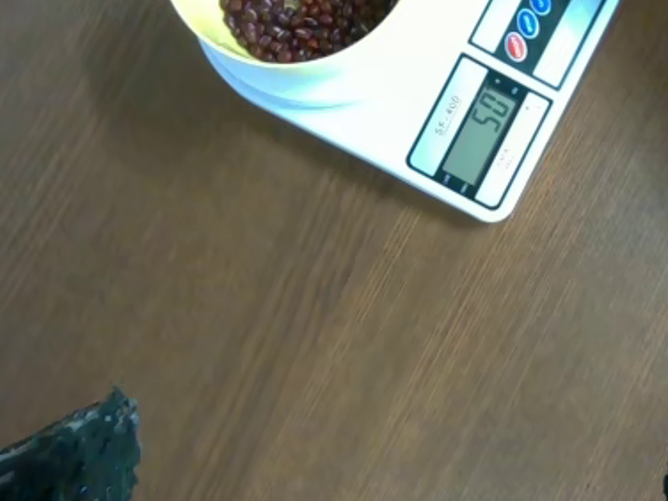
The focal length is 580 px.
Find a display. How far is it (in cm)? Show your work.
Position in the image: (480, 130)
Opposite edges: (457, 176), (501, 93)
Apparent size = √((501 - 457)² + (176 - 93)²) = 94 px
True size ≈ 5.0 cm
Depth = focal length × true size / apparent size = 580 × 5.0 / 94 = 30.9 cm
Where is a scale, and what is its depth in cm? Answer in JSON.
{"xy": [473, 68], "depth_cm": 30.7}
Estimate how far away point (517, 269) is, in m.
0.32
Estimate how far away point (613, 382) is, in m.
0.31
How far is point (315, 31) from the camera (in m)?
0.29
